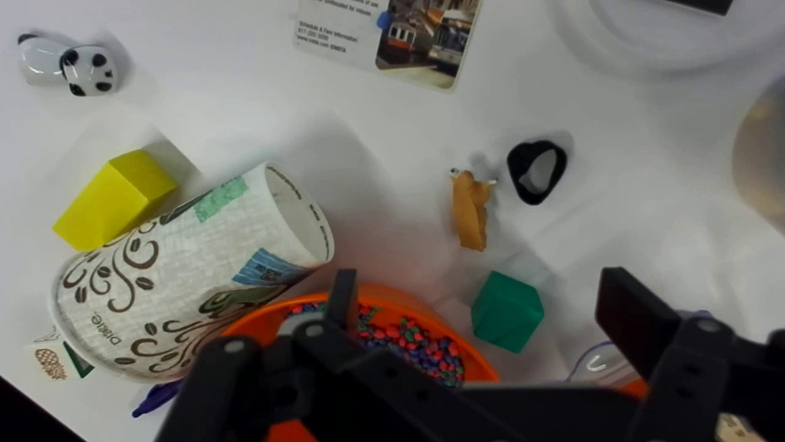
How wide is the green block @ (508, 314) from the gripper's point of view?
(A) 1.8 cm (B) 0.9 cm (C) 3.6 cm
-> (C) 3.6 cm
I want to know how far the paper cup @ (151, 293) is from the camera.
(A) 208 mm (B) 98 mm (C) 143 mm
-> (A) 208 mm
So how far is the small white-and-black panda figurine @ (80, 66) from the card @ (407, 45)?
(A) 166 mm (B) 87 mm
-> (A) 166 mm
